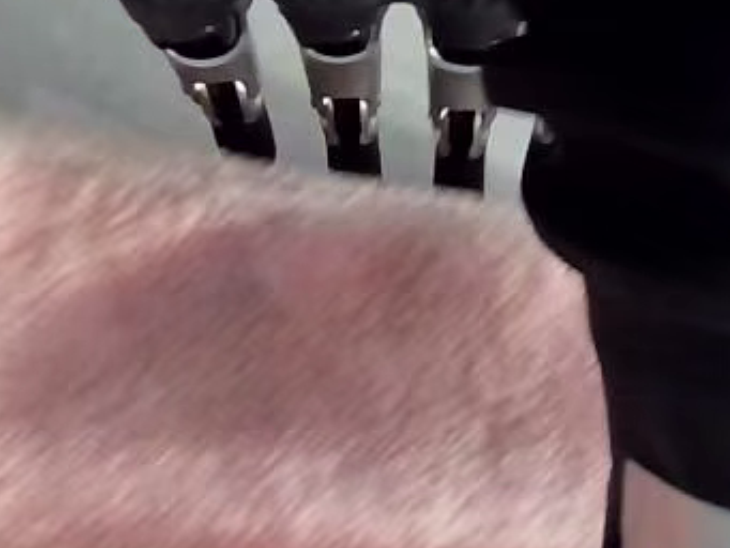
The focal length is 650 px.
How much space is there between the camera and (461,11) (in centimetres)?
9.0

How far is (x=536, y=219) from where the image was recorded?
75mm

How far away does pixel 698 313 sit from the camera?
0.191 ft

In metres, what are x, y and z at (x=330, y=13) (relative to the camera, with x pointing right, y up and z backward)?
(-0.005, 0.039, -0.099)

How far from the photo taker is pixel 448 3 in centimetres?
8.7

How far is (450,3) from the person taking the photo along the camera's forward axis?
0.09m

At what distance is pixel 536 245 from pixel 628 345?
58mm

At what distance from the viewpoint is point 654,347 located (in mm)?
65

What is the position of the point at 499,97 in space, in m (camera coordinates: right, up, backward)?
(0.015, 0.019, -0.069)

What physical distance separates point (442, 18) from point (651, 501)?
0.07 metres

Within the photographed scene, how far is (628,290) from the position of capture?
2.51 inches

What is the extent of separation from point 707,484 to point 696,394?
0.041 ft

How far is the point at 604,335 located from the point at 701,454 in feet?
0.05

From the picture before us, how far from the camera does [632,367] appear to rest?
70 millimetres

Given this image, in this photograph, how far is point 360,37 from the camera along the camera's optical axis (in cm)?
11.9

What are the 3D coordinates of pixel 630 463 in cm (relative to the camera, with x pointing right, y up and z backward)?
(3.4, -2.5, -8.0)

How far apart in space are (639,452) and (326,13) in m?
0.08
